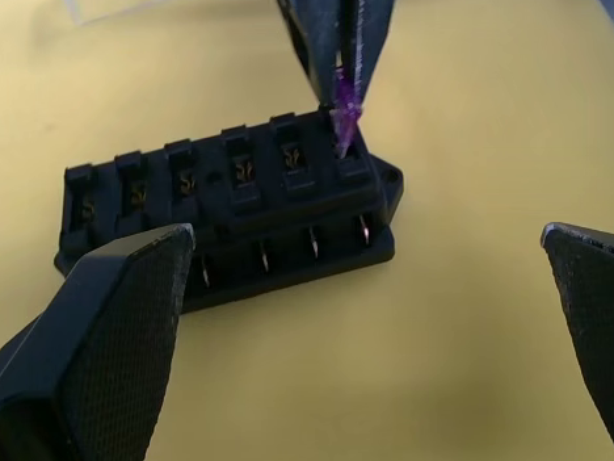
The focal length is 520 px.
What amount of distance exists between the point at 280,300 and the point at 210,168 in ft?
0.138

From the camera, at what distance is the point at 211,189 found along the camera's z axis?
137mm

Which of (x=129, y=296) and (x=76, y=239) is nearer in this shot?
(x=129, y=296)

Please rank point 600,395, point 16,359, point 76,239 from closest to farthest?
point 16,359
point 600,395
point 76,239

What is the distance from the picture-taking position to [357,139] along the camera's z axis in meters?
0.134

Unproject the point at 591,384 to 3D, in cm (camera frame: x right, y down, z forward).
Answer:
(4.8, 2.6, 8.7)

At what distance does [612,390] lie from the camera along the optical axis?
80mm

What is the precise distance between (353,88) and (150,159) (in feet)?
0.213

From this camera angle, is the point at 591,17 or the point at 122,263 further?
the point at 591,17

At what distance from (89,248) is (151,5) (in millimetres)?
146

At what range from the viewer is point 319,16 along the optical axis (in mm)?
107

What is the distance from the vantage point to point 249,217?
0.130 meters

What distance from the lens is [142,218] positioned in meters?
0.128

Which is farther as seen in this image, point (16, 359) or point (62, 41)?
point (62, 41)

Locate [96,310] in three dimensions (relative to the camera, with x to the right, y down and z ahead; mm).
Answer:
(-27, 10, 65)

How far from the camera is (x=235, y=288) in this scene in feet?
0.459

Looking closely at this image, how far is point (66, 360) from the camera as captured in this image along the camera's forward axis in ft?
0.193

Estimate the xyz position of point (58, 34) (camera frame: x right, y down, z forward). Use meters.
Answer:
(-0.112, -0.088, 0.224)

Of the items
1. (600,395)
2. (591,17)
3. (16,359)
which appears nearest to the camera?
(16,359)

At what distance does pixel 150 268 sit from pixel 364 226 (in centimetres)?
7.0

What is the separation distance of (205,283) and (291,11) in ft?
0.239

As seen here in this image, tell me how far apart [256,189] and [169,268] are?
4.5 centimetres

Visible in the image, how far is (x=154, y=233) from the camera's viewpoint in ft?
0.312
